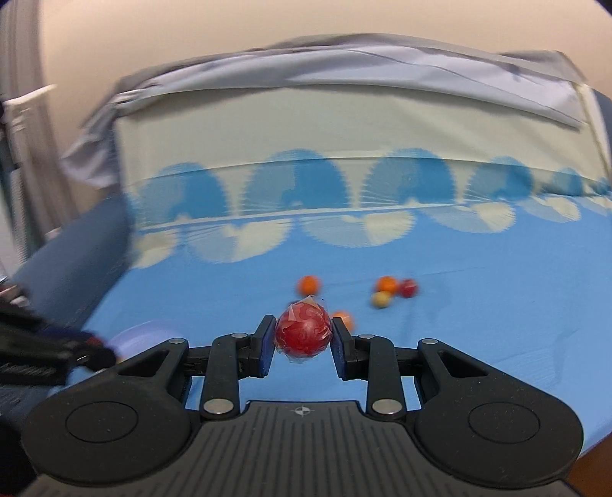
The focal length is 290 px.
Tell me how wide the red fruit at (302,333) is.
Something like 2.5 cm.
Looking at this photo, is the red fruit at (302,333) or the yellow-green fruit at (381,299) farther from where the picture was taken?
The yellow-green fruit is further away.
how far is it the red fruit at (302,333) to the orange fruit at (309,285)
They're about 35.7 cm apart.
